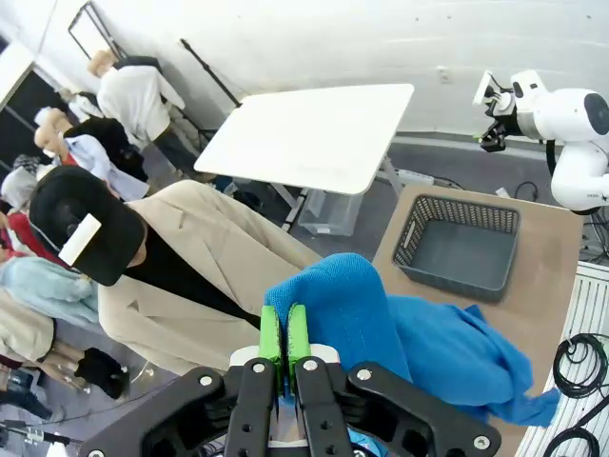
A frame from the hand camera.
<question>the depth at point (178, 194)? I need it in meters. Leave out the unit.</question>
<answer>0.78</answer>
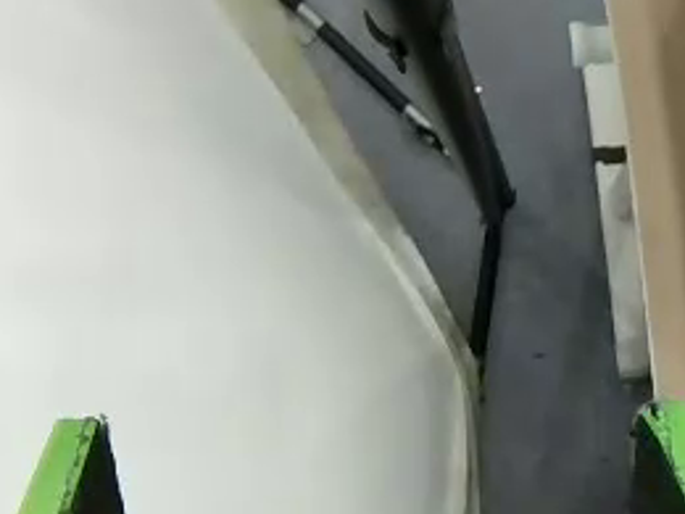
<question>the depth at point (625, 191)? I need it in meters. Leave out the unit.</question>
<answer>1.38</answer>
